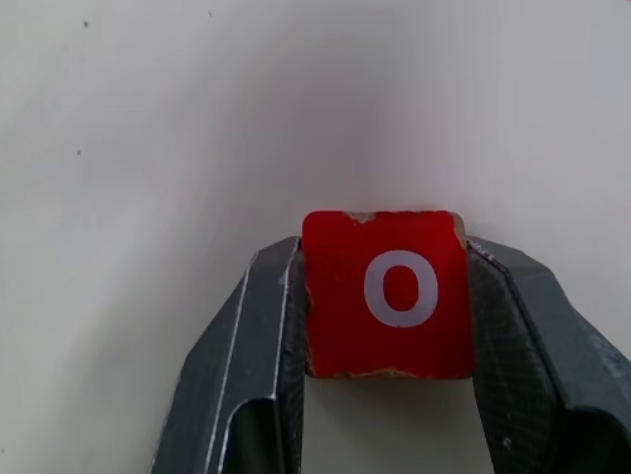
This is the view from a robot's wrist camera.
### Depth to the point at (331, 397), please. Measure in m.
0.099

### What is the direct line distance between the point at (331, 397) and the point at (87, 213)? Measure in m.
0.068

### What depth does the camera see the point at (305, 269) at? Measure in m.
0.095

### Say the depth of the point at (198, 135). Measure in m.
0.118

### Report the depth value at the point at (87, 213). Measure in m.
0.112

